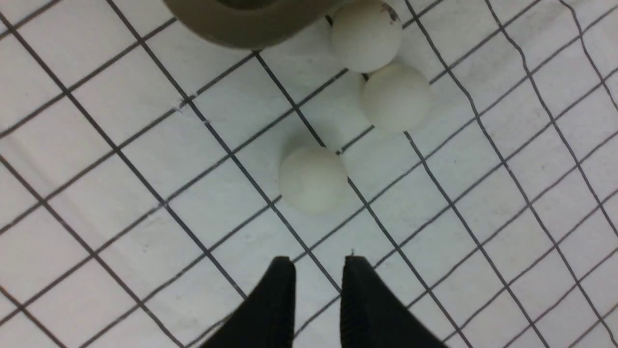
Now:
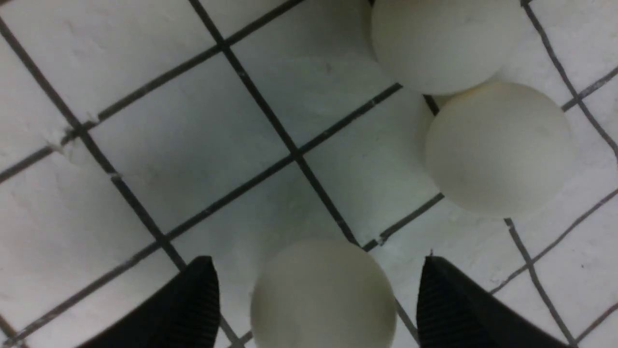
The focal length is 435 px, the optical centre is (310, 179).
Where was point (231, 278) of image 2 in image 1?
[266, 172]
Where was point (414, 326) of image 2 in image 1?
[362, 195]
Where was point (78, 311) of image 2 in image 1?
[193, 190]
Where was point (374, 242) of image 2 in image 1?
[338, 152]
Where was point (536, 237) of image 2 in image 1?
[425, 145]
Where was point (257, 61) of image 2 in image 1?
[272, 59]
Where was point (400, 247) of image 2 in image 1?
[353, 154]
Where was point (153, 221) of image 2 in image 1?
[225, 144]
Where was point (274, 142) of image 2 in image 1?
[284, 101]
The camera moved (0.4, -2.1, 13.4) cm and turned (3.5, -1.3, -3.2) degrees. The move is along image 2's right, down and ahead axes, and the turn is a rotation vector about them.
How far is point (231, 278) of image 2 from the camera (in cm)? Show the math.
In image 1: (266, 172)
Lens distortion: small
Without the rotation = (266, 172) rotated by (-3.5, 1.3, 3.2) degrees = (276, 196)
Parallax in y = 196 − 278 = -82 px
Pixels from centre = 196 − 179 = 17 px
Depth = (focal length × move down − pixels from centre × move ahead) / parallax = (435 × (-2.1) − 17 × 13.4) / (-82) = (-913.5 − 227.8) / (-82) = -1141.3 / (-82) = 13.9 cm
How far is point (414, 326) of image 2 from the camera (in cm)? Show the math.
In image 1: (362, 195)
Lens distortion: small
Without the rotation = (362, 195) rotated by (-3.5, 1.3, 3.2) degrees = (371, 225)
Parallax in y = 225 − 326 = -101 px
Pixels from centre = 225 − 179 = 46 px
Depth = (focal length × move down − pixels from centre × move ahead) / parallax = (435 × (-2.1) − 46 × 13.4) / (-101) = (-913.5 − 616.4) / (-101) = -1529.9 / (-101) = 15.1 cm
